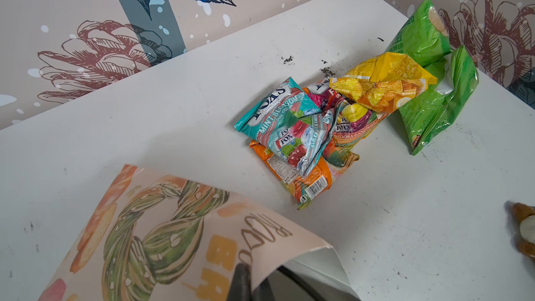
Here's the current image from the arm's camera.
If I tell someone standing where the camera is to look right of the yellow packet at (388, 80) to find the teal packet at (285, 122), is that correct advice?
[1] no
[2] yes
[1]
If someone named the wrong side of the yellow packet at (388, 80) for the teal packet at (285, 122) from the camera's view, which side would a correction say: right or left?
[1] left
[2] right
[1]
